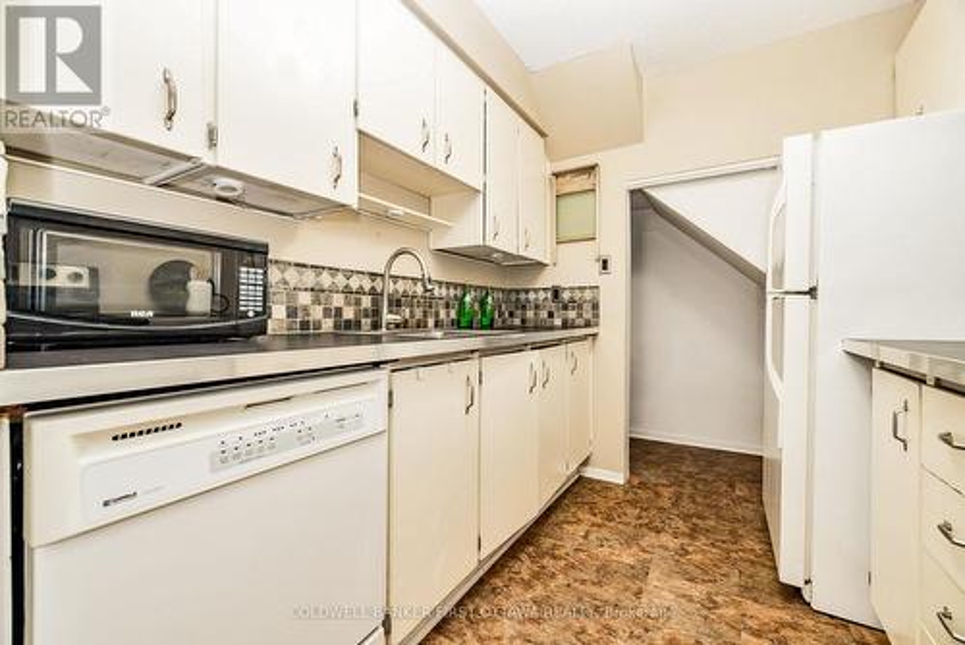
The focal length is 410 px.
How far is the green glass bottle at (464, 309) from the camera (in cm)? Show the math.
Endpoints: (466, 290), (466, 329)
Actual size ≈ 23.8 cm
Size in the image = 329 − 290 = 39 px
Distance = focal length × actual size / size in the image = 410 × 23.8 / 39 = 250.2 cm
